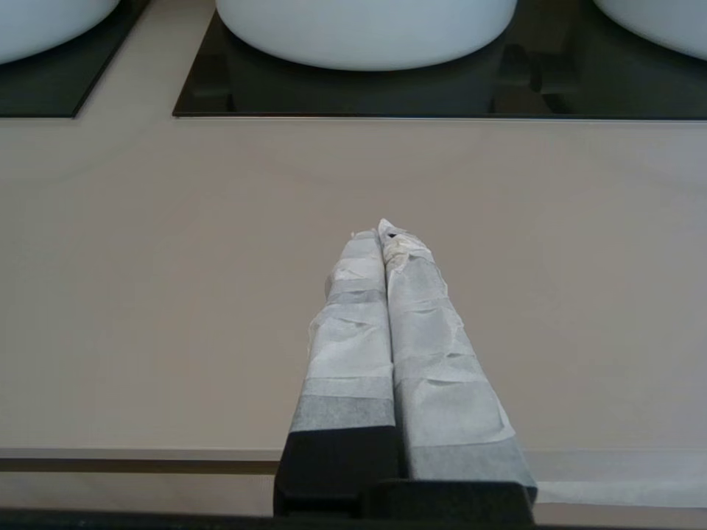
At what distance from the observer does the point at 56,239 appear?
30.3cm

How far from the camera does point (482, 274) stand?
0.941 feet

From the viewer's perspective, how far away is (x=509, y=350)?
255 millimetres

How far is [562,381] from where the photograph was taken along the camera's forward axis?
0.800ft

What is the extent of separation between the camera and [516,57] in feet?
1.436

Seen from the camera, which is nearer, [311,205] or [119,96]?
[311,205]

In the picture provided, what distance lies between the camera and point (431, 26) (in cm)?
39.3

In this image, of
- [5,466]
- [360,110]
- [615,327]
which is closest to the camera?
[5,466]

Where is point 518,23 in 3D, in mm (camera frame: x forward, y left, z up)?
(476, -165, 242)

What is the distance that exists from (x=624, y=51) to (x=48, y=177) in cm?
50.8

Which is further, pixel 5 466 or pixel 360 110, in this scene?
pixel 360 110

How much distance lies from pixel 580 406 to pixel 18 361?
295 millimetres

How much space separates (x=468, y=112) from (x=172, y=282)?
264 mm

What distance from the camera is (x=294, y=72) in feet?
1.383

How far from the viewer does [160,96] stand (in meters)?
0.402

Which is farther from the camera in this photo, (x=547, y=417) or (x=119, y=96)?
(x=119, y=96)

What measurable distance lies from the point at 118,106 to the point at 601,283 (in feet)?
1.280

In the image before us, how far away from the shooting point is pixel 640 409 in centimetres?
23.4

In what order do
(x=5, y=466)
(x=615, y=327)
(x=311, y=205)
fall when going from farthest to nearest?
1. (x=311, y=205)
2. (x=615, y=327)
3. (x=5, y=466)

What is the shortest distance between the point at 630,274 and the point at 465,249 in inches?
3.87

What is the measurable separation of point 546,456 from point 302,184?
0.738 feet

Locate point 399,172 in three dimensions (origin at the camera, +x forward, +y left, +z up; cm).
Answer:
(34.4, -3.3, 6.7)

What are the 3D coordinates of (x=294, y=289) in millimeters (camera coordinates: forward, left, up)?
(278, 34, -15)
